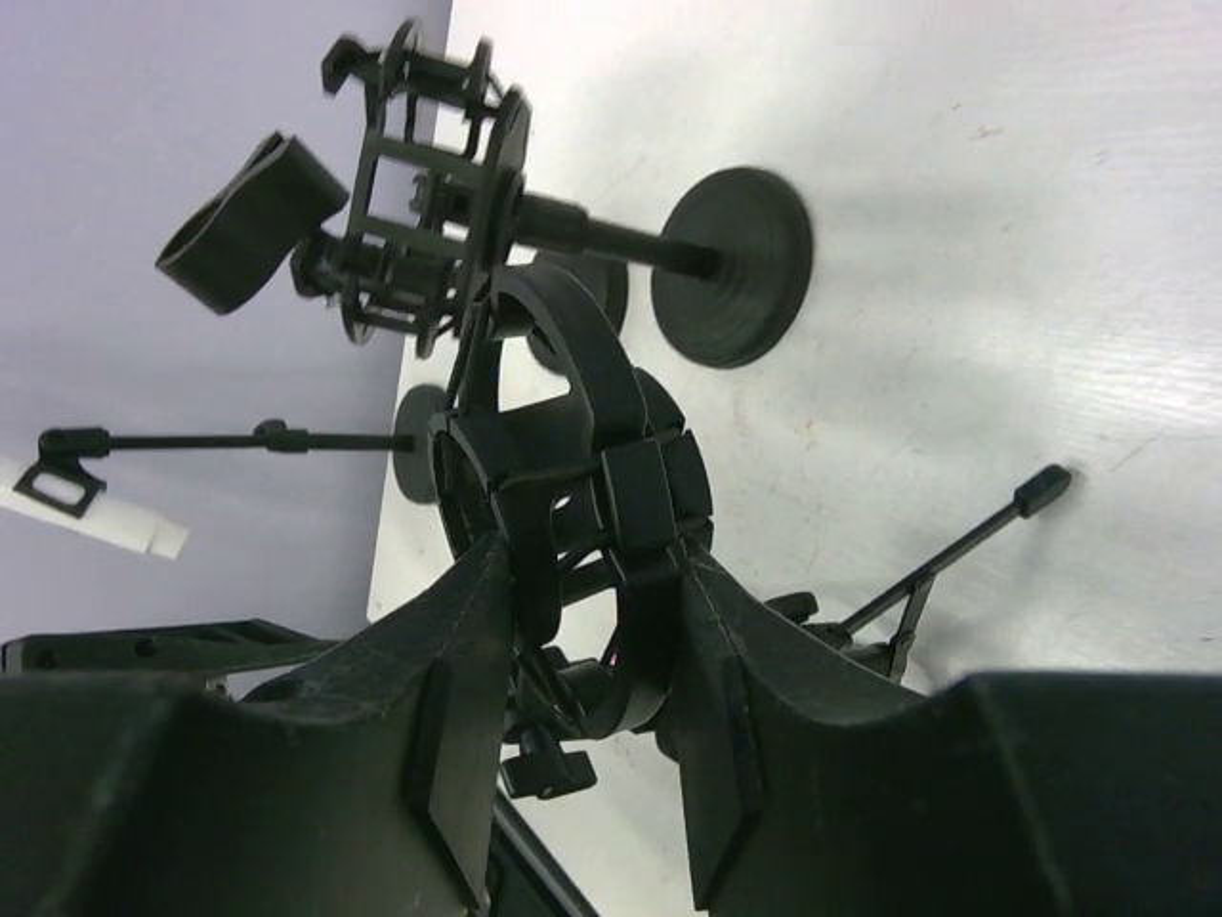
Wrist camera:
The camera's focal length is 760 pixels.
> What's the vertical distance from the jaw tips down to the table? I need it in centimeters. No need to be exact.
22 centimetres
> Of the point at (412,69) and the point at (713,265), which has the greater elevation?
the point at (412,69)
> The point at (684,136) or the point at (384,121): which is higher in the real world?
the point at (384,121)
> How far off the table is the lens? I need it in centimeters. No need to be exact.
31 centimetres
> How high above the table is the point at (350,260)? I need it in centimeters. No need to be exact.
23 centimetres
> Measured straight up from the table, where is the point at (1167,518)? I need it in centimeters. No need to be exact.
0 centimetres
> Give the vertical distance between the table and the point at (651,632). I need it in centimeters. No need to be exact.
22 centimetres
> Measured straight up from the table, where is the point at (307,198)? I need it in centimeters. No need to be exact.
20 centimetres
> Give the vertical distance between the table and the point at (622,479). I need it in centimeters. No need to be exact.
23 centimetres
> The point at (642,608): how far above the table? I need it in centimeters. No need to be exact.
23 centimetres
